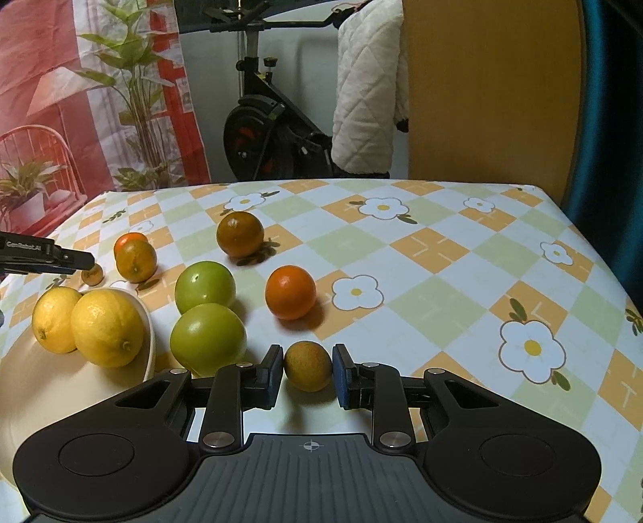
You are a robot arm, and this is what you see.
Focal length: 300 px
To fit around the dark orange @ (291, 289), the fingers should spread 1.4 inches.
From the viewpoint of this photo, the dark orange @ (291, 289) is 7.7 inches away.
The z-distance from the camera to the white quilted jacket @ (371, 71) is 21.6 inches.
